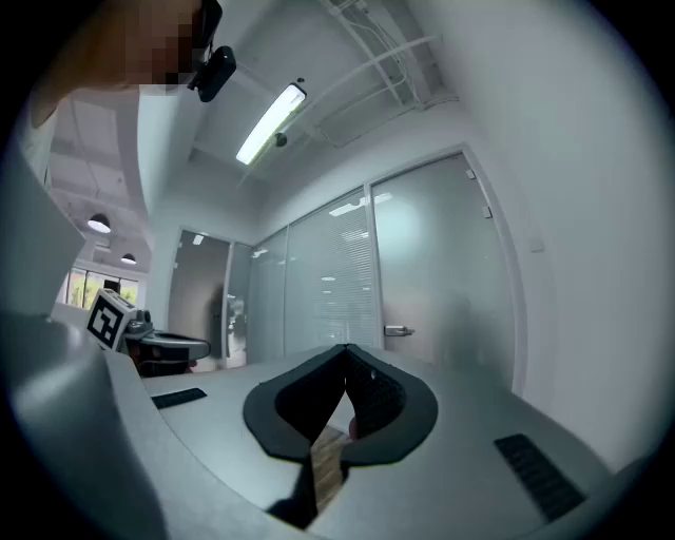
the spot at <228, 259> camera range	2.41 metres.
estimated 3D distance, the spot at <306, 160> to the spot at <288, 292>	1.95 metres.
the spot at <405, 174> distance from viewpoint	1.17 metres.
camera distance the spot at <306, 160> minus the spot at <288, 292>	0.30 metres.
nearer to lens (the spot at <287, 350> / the spot at <234, 177>)	The spot at <287, 350>.
depth reading for the spot at <391, 238>	1.17 metres.
